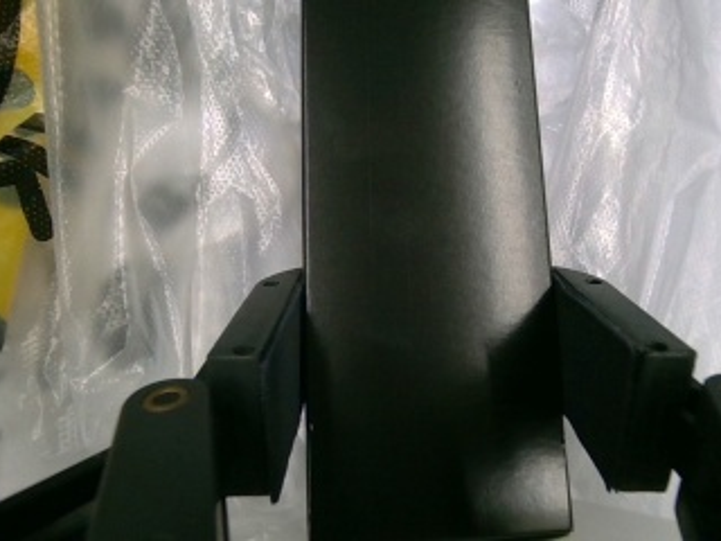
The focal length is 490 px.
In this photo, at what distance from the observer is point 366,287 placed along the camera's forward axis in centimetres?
9.0

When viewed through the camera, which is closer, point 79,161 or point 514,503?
point 514,503

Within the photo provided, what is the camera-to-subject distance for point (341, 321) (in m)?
0.089

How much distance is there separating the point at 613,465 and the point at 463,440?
0.078ft

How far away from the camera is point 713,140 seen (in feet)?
0.441

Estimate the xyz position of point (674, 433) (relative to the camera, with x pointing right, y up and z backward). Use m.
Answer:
(0.045, -0.024, -0.068)

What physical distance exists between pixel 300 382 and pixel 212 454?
31 mm

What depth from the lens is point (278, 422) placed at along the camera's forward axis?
0.076m

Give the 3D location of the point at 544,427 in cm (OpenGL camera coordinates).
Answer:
(3.2, -2.7, -8.4)

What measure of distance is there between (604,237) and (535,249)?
6.2cm

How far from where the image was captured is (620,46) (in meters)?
0.146

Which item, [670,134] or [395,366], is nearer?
[395,366]

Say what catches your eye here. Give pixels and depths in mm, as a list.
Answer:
- box (422, 170): 93 mm

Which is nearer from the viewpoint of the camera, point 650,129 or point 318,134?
point 318,134

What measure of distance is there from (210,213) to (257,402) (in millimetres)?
84

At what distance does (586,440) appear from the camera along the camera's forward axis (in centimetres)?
7.9

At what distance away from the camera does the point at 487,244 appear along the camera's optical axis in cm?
9.1

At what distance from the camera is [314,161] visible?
0.312 feet
